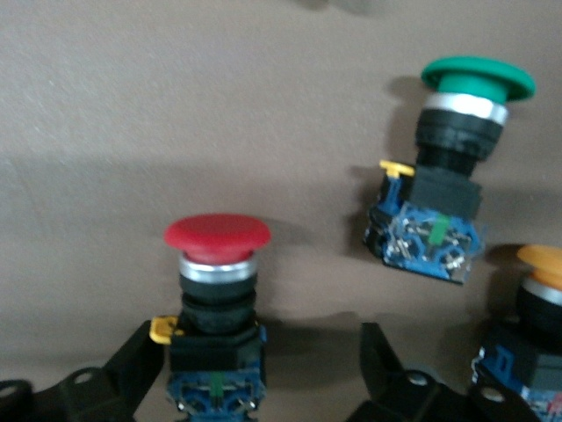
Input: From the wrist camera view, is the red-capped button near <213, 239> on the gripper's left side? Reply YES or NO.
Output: YES
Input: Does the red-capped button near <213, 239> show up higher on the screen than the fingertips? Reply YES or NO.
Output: YES
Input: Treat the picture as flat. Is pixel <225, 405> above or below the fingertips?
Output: below
